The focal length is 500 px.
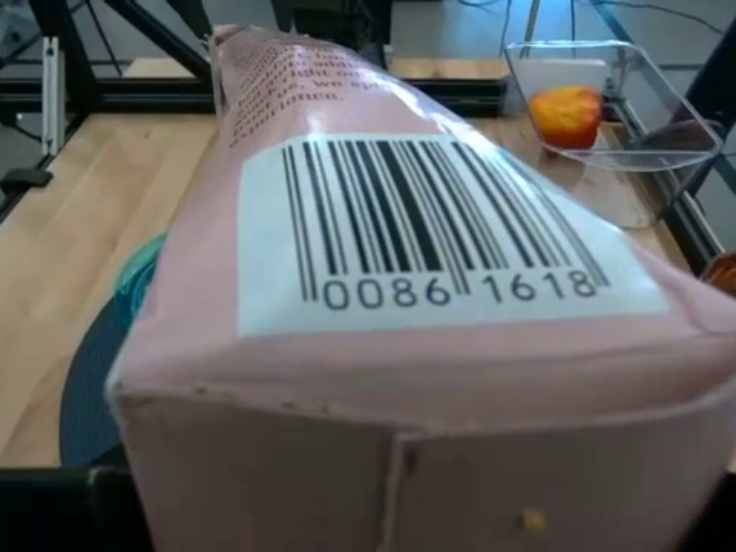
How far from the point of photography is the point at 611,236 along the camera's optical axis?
71 mm

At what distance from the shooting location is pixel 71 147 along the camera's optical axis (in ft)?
2.06

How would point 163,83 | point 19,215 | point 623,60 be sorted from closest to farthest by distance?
point 19,215, point 623,60, point 163,83

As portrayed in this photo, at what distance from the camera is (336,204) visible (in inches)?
2.72

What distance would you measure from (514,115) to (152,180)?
0.46 meters

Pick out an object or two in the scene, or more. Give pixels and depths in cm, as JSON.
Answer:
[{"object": "pink cereal box", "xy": [433, 307], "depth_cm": 5.7}]

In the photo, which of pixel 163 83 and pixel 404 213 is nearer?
pixel 404 213

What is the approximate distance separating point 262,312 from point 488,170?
0.147ft

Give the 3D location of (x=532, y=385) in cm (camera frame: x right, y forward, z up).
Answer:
(1.6, 5.1, -1.1)

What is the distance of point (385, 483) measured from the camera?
50 mm

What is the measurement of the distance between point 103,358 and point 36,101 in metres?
0.50

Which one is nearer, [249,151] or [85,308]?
[249,151]

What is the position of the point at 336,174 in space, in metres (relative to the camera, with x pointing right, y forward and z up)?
(-0.005, 0.075, 0.015)

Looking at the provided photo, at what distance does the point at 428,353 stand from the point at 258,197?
0.114 feet

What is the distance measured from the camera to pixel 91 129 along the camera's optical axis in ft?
2.15

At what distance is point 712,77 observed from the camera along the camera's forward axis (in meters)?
1.44

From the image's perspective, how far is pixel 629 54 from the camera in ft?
2.02

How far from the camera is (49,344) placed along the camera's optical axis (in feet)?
1.35
